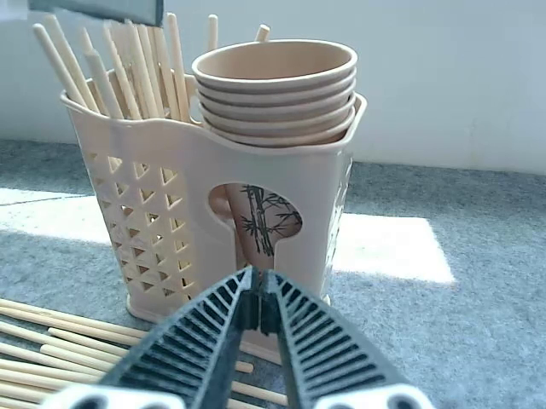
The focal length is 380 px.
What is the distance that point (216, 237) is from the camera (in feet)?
0.677

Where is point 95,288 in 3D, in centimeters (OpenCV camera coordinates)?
(-14.5, 6.4, 29.7)

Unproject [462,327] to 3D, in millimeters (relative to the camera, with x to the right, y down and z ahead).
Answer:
(132, 90, 282)

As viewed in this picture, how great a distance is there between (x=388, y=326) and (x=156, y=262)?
16.9 cm

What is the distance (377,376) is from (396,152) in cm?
42.7

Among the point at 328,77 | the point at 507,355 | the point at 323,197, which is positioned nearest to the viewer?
the point at 328,77

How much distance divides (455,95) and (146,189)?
1.214 feet

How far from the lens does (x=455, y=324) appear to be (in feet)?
0.932

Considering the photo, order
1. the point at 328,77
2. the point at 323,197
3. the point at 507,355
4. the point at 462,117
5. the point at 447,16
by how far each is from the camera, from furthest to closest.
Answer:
the point at 462,117 > the point at 447,16 > the point at 507,355 > the point at 323,197 > the point at 328,77

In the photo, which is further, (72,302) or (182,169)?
(72,302)

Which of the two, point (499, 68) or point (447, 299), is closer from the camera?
point (447, 299)

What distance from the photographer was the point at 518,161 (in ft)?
1.559

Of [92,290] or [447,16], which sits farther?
[447,16]

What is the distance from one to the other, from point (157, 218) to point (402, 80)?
0.328m

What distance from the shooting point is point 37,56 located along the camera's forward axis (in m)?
0.433

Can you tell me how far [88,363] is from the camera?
0.788 feet

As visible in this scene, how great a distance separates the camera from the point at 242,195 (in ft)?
0.614

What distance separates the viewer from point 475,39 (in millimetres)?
397

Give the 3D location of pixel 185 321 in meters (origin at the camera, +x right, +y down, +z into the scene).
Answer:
(-0.025, 0.030, 0.100)

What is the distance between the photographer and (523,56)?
0.404 m

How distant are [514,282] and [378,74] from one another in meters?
0.249

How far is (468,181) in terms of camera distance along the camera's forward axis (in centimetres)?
46.0

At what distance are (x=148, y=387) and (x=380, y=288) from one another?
0.845 feet
